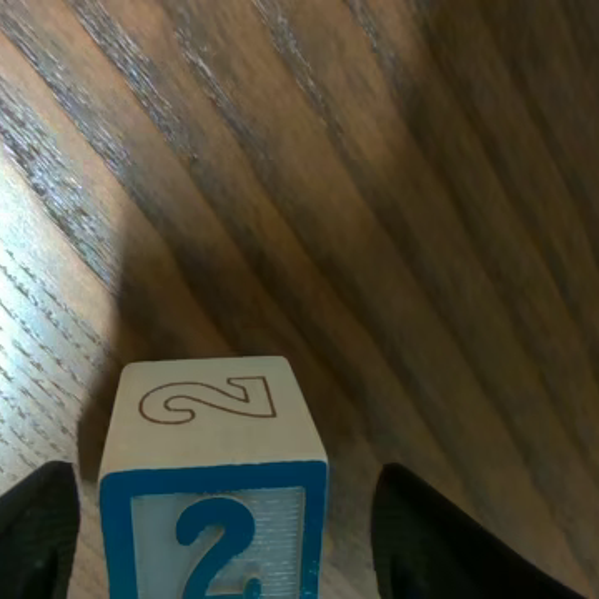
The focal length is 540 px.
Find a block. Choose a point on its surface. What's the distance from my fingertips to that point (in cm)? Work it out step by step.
Where the fingertips would meet: at (216, 492), depth ≈ 9.5 cm
Block: at (213, 460), depth ≈ 6.9 cm
Ahead = object depth - fingertip depth = 6.9 - 9.5 = -2.6 cm
Right of the fingertips ≈ 0.0 cm
Down from the fingertips ≈ -1.3 cm
Total distance = sqrt(ahead^2 + right^2 + down^2) = sqrt((-2.6)^2 + 0.0^2 + (-1.3)^2) = 2.9 cm
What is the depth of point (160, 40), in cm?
7.9
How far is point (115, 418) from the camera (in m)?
0.079
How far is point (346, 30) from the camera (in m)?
0.080
